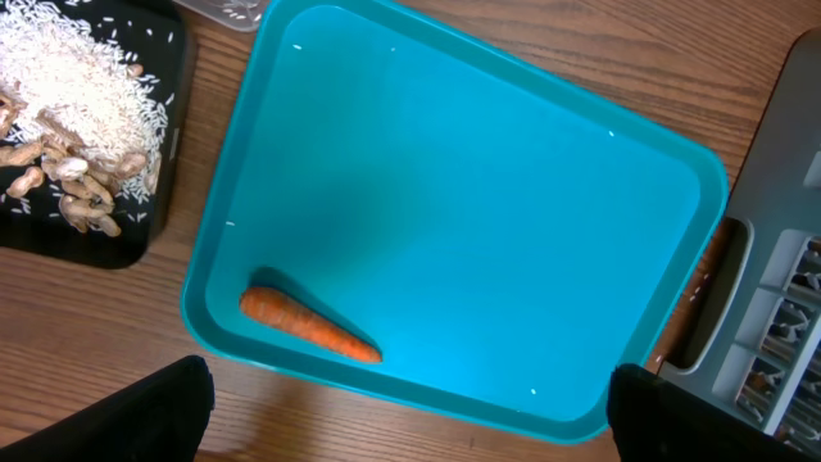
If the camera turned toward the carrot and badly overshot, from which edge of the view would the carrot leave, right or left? right
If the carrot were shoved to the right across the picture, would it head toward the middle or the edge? the middle
